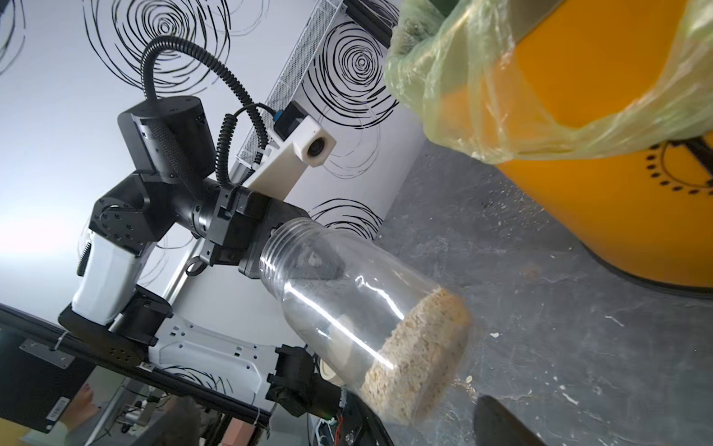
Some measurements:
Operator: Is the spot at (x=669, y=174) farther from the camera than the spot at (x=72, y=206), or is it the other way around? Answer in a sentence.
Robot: Looking at the spot at (x=669, y=174) and the spot at (x=72, y=206), the one further back is the spot at (x=72, y=206).
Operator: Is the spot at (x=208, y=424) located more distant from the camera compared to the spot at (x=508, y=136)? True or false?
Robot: True
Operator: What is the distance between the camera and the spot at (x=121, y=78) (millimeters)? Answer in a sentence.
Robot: The camera sees the spot at (x=121, y=78) at a depth of 684 mm.
